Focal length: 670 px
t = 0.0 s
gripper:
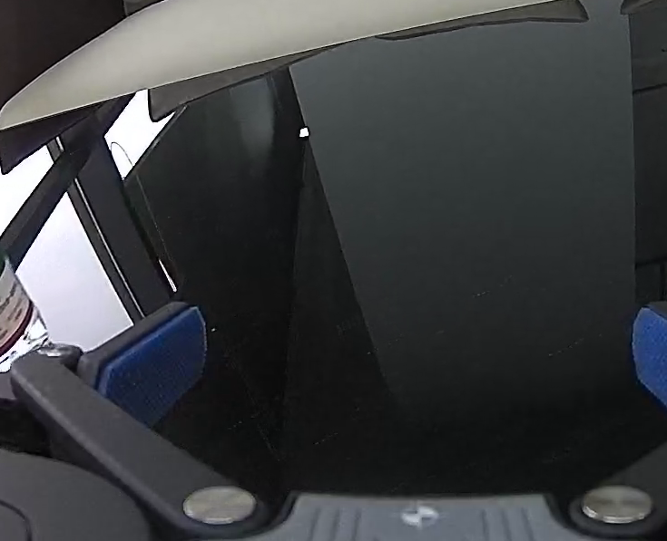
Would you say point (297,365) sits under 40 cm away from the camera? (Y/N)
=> Y
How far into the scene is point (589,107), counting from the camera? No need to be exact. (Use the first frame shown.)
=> approximately 41 cm
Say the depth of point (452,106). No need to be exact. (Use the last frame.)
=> approximately 47 cm
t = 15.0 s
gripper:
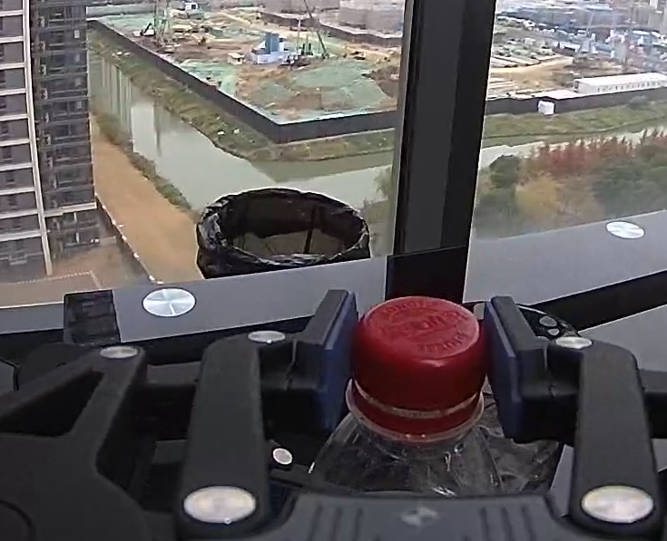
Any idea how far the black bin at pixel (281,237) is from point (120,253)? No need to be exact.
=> approximately 32 cm
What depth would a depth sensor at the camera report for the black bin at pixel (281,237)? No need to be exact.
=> approximately 124 cm
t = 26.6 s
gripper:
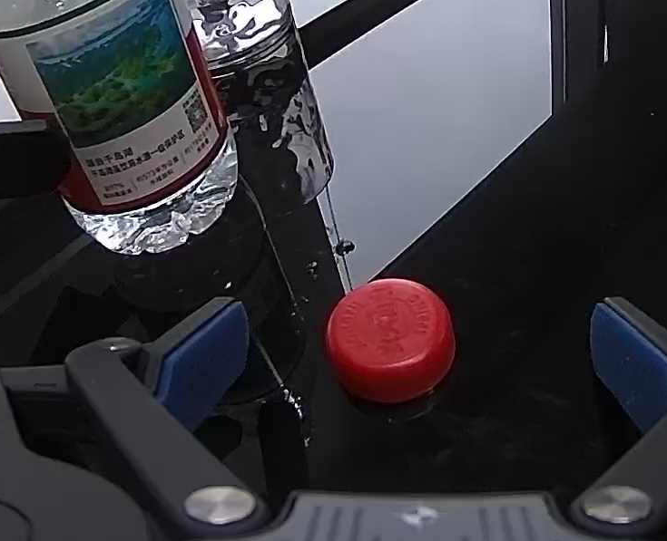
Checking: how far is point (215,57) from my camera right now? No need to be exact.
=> approximately 29 cm
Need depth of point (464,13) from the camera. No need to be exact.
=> approximately 33 cm
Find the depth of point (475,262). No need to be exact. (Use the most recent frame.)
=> approximately 22 cm
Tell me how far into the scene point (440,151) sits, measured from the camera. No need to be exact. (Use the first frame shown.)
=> approximately 42 cm
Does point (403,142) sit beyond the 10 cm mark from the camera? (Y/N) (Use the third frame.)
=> Y
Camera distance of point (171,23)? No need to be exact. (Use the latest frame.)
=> approximately 18 cm
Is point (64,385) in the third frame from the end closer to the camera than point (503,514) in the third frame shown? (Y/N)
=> N
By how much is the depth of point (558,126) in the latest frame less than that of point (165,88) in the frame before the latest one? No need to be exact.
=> 90 cm
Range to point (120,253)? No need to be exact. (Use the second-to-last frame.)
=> approximately 127 cm
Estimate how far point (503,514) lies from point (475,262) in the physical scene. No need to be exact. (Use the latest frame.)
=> approximately 16 cm
